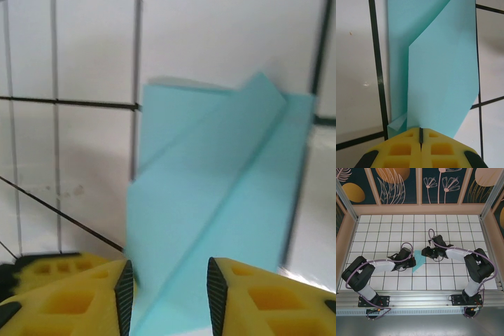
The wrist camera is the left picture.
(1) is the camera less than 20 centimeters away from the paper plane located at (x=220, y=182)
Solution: yes
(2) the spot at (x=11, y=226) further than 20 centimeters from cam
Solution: yes
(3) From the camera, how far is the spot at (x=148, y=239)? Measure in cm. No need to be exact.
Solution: roughly 17 centimeters
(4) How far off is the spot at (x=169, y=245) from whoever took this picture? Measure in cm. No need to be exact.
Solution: roughly 16 centimeters
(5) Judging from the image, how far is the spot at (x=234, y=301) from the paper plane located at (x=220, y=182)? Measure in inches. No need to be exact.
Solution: roughly 3 inches
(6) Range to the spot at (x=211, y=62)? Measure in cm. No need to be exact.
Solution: roughly 13 centimeters
